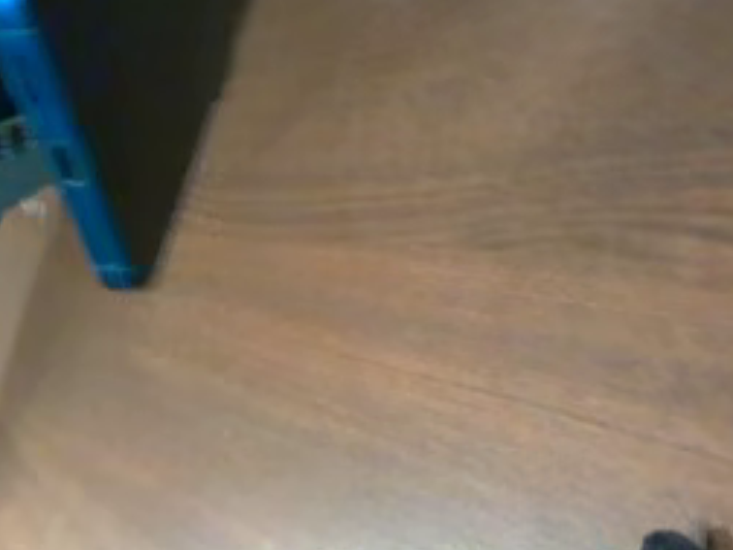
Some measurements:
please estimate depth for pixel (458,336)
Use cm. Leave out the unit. 42
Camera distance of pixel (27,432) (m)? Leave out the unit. 0.84
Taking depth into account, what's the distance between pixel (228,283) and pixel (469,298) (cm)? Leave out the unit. 23
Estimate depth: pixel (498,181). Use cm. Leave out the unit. 43
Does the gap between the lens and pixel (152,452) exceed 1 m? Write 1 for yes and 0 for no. 0
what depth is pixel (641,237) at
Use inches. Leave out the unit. 14
